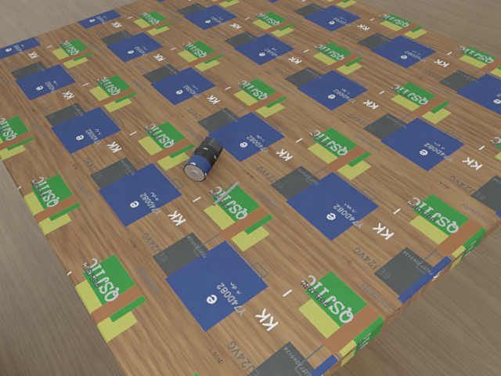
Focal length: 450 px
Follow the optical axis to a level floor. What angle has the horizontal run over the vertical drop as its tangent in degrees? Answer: 44 degrees
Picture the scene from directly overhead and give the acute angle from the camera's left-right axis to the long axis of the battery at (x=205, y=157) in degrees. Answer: 69 degrees
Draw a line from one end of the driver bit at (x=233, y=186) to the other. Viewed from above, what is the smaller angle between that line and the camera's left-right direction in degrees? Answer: 51 degrees
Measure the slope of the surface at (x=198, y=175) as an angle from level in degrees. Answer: 87 degrees
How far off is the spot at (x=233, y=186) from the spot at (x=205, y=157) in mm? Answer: 55mm
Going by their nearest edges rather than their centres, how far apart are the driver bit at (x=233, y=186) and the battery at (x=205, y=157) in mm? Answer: 35mm
